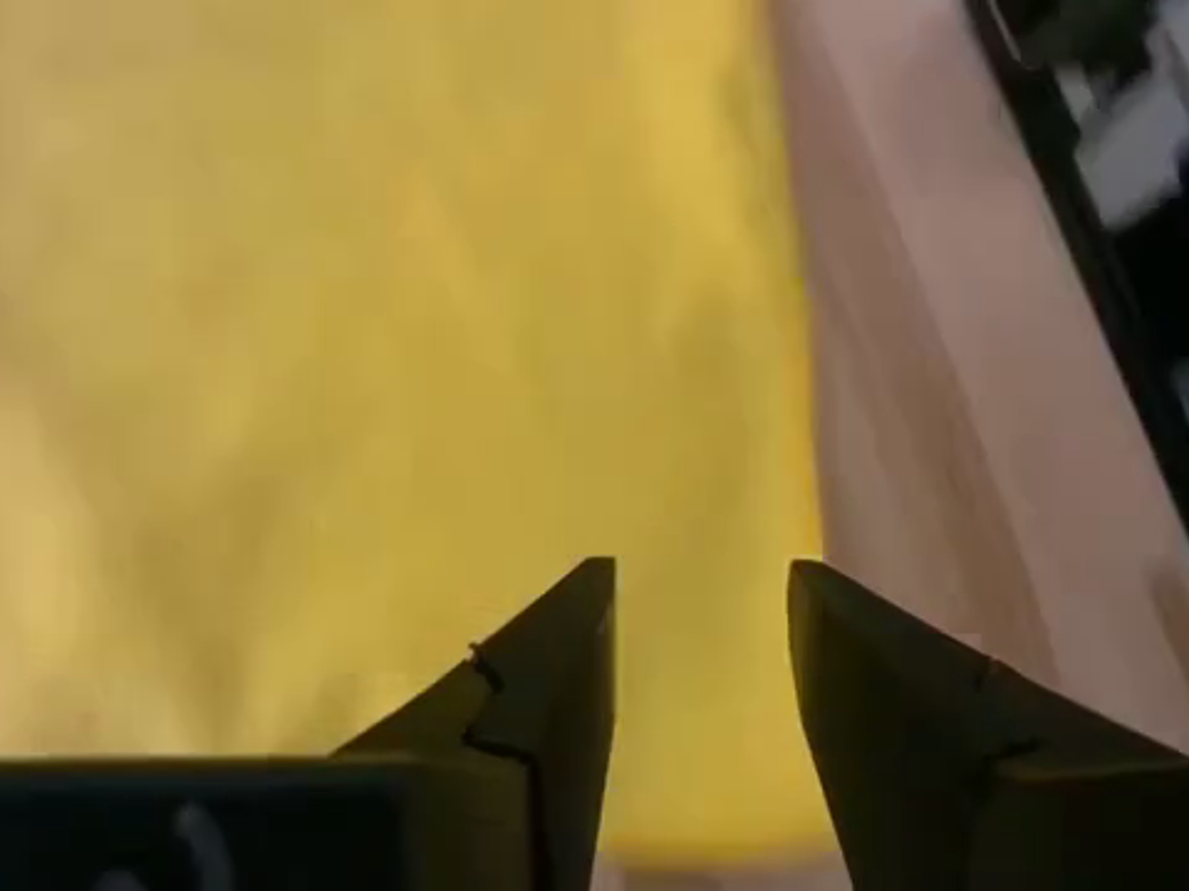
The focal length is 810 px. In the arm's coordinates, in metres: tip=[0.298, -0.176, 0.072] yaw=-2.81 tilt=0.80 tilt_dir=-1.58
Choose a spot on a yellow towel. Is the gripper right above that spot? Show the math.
Yellow towel: pixel (318, 313)
Spot straight below the gripper: (580, 659)
Error right in the picture ≈ -0.061 m
Error up in the picture ≈ 0.069 m
Picture right, in the arm's axes = (cos(yaw), sin(yaw)) = (cos(-2.81), sin(-2.81)) = (-0.946, -0.326)
Picture up, in the arm's axes = (-sin(yaw), cos(yaw)) = (0.326, -0.946)
Move = error right · picture right + error up · picture up = -0.061 · (-0.946, -0.326) + 0.069 · (0.326, -0.946) = (0.080, -0.045) m
Target = tip + move = (0.298, -0.176) + (0.080, -0.045) = (0.378, -0.221) m
Length of the move = √(0.080² + (-0.045)²) = 0.092 m
Lined up (within 0.02 m)? 0.092 ≥ 0.02, so no
